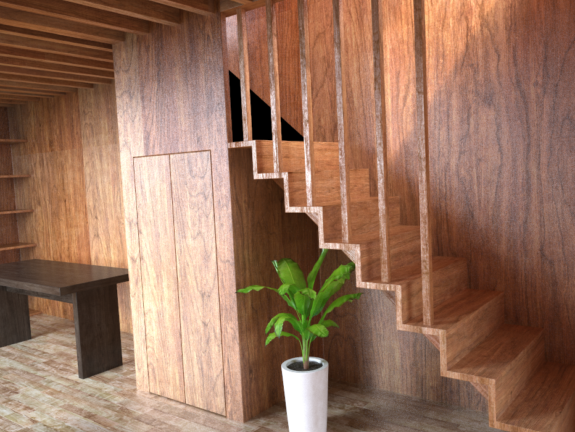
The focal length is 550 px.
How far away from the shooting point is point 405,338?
337cm

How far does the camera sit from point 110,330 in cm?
414

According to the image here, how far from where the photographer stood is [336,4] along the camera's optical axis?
101 inches

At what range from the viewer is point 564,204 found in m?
2.76

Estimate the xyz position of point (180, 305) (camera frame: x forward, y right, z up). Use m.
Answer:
(3.38, -0.66, -0.55)

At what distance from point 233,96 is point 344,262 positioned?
1554 mm

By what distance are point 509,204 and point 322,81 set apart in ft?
4.66

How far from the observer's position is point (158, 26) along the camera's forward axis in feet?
10.7

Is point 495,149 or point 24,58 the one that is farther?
point 24,58

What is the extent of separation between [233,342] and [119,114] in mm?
1653

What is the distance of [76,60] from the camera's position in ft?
13.4

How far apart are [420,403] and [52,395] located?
7.91 feet

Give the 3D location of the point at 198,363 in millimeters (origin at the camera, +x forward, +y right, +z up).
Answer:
(3321, -537, -891)

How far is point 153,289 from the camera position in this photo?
3529 millimetres

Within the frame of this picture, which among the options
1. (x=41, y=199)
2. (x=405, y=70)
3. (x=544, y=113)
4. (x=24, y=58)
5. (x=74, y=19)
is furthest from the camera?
(x=41, y=199)

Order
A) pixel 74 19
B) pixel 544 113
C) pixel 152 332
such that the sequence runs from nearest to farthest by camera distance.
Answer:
1. pixel 544 113
2. pixel 74 19
3. pixel 152 332

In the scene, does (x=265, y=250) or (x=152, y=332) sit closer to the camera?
(x=265, y=250)

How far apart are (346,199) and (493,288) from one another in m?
1.06

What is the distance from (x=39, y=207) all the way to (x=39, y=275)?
1.91 m

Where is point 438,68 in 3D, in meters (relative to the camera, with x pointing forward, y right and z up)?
(3.09, 0.86, 0.84)

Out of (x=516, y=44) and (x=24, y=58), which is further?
(x=24, y=58)

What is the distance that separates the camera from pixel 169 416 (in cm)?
327

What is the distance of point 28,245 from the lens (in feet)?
19.6
